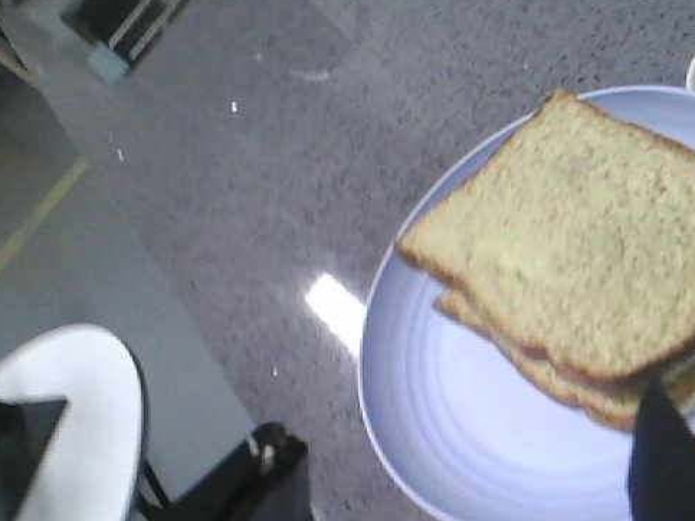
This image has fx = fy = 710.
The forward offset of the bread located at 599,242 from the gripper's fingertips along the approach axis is 16.1 centimetres.
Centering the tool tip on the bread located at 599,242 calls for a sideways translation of 5.4 centimetres to the right.
